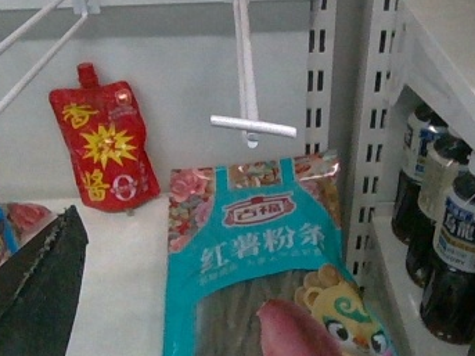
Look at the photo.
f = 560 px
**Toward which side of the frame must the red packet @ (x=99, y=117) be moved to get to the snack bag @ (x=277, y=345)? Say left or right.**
right

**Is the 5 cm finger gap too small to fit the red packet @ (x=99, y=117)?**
yes

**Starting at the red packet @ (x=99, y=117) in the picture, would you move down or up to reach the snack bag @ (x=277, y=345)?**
down

